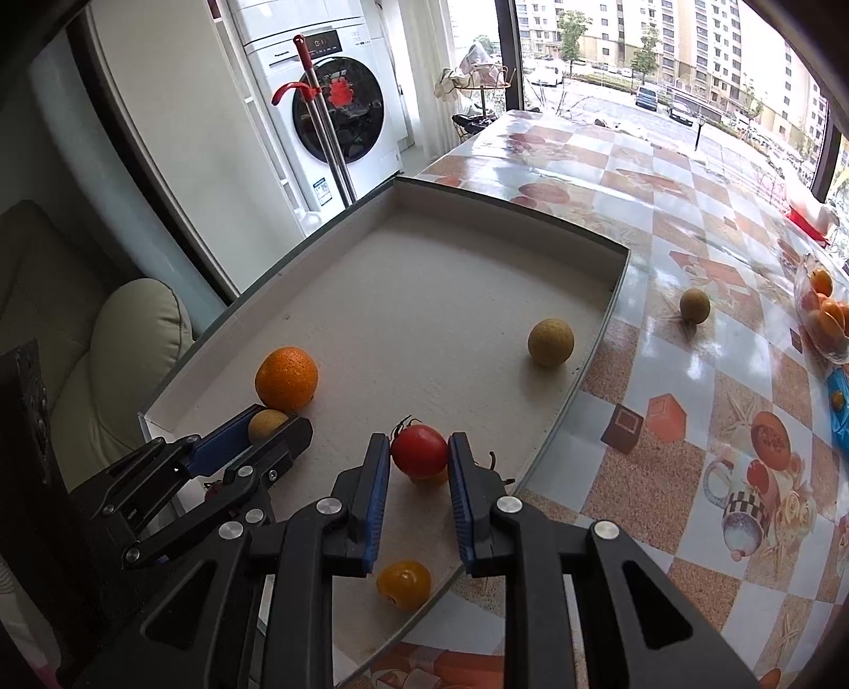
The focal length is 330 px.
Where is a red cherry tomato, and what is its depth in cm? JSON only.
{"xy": [419, 450], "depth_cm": 11.3}
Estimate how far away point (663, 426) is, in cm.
14.5
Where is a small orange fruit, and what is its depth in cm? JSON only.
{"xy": [287, 376], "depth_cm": 16.0}
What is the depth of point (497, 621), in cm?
11.1
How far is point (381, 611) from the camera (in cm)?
12.0
